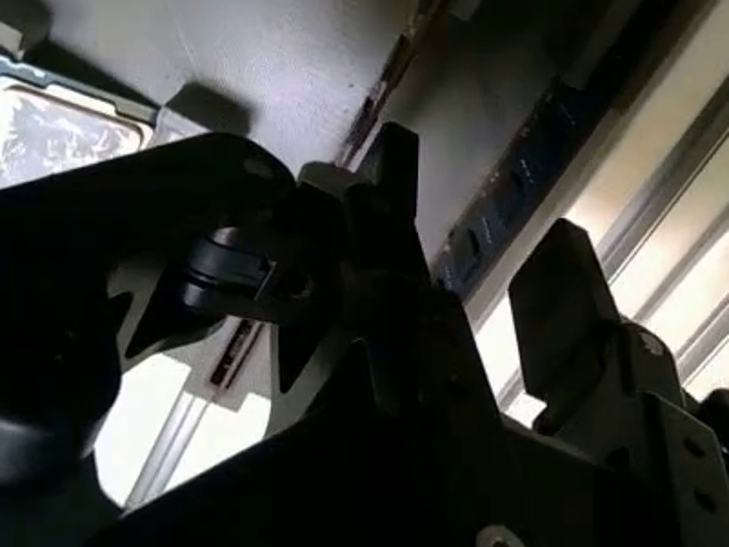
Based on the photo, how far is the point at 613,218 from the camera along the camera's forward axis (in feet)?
0.580

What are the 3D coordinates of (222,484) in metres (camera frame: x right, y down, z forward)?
(-0.013, 0.020, 0.071)

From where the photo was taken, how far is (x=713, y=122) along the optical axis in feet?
0.530

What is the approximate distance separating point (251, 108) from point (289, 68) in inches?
0.52

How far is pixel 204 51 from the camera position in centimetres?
15.8

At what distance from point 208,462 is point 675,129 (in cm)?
17.0

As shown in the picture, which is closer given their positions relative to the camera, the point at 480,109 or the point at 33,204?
the point at 33,204

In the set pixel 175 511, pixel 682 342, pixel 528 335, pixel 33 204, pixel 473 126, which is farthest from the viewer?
pixel 682 342

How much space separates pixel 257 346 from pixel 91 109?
0.064 metres

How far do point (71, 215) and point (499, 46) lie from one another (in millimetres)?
98

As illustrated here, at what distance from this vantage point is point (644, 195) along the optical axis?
17.3 centimetres

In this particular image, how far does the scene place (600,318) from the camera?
12.0 cm

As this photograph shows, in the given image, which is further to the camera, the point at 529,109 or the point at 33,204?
the point at 529,109

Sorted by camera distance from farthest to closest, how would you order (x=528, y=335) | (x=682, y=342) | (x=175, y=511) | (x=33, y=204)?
(x=682, y=342) → (x=528, y=335) → (x=33, y=204) → (x=175, y=511)

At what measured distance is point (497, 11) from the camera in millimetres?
147

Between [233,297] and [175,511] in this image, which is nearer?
[175,511]

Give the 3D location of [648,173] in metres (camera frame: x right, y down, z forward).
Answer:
(0.070, -0.025, 0.170)

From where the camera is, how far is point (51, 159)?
0.546ft

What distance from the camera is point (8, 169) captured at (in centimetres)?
16.6

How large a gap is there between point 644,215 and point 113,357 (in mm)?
141

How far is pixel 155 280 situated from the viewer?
0.096m

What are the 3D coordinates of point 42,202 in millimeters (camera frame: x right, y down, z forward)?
(-38, -8, 88)

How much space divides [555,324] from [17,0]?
0.130 m
